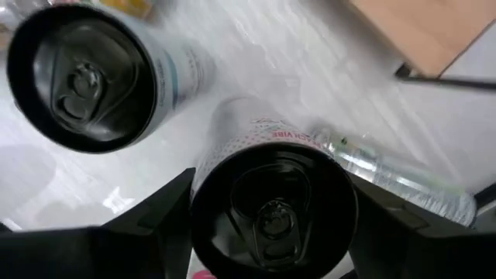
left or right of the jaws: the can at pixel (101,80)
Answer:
left
